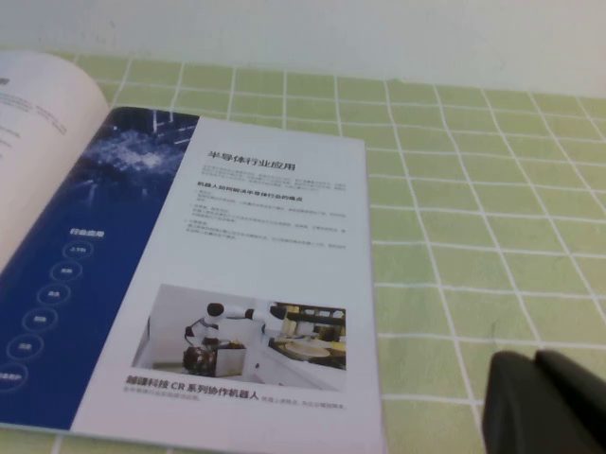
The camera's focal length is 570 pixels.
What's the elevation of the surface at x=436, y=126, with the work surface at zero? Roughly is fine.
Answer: It's 0 centimetres up.
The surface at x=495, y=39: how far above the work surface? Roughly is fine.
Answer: Its height is 5 centimetres.
